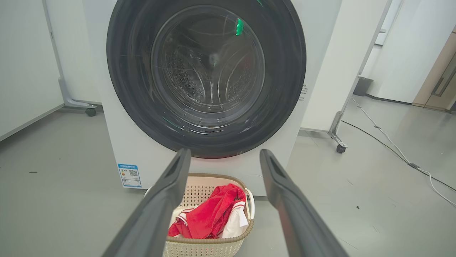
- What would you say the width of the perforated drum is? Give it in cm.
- 28.4 cm
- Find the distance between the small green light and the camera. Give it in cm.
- 39.2 cm
